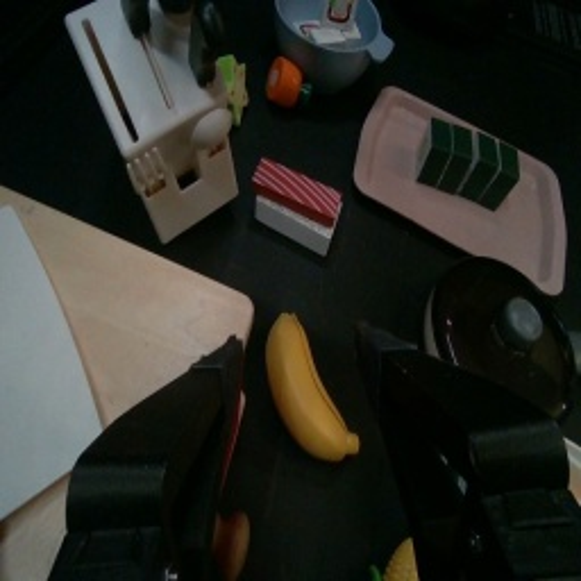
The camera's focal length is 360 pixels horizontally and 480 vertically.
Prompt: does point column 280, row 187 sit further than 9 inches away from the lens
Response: yes

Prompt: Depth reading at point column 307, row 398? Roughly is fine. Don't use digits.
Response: nine inches

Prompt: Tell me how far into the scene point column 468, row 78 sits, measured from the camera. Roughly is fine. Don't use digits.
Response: nineteen inches

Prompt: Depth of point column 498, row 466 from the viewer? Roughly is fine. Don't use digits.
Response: three inches

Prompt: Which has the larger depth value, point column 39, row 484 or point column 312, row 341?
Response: point column 312, row 341

